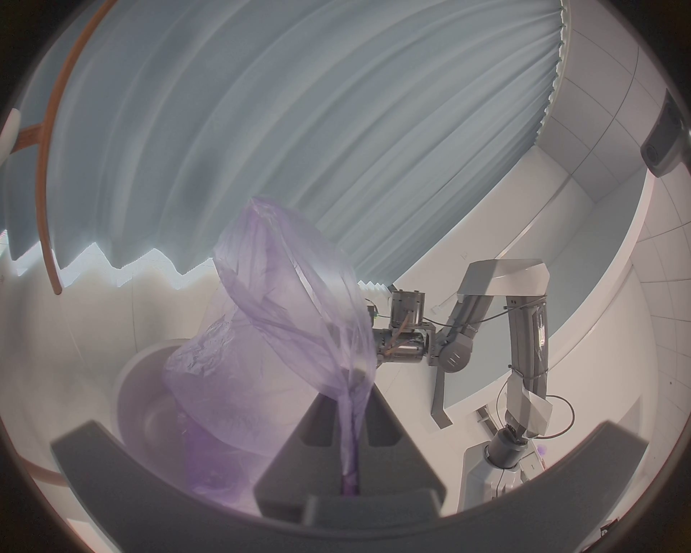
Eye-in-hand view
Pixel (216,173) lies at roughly 33 cm from the camera.
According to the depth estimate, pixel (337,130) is 43 cm from the camera.
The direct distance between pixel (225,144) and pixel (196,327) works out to 47 cm.
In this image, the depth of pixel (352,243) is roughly 98 cm.
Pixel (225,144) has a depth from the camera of 30 cm.
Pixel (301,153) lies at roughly 46 cm from the camera.
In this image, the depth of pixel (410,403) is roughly 89 cm.
